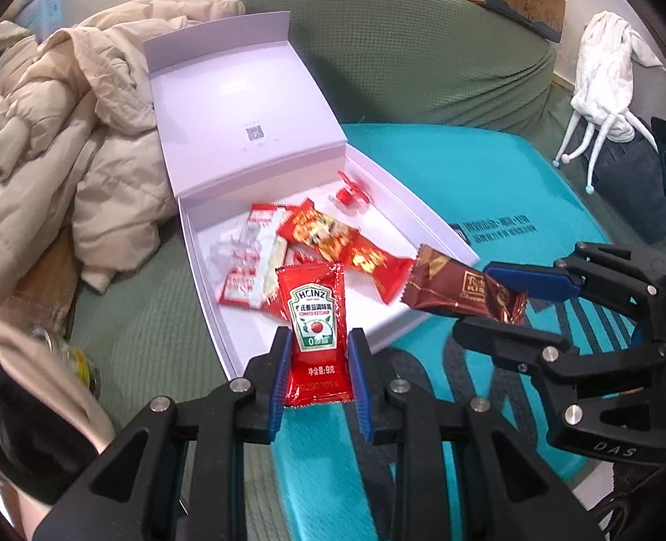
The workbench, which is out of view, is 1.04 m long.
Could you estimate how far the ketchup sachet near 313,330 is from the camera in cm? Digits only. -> 11.9
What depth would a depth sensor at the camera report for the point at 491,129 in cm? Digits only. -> 53.2
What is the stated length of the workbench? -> 1.04 m
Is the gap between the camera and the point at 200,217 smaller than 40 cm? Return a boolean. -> True
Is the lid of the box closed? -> No, it is not.
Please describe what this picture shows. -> Two black grippers with blue pads, one of them holding a brown packet, are near an open white box containing several small packets, set on a green surface beside a teal bag.
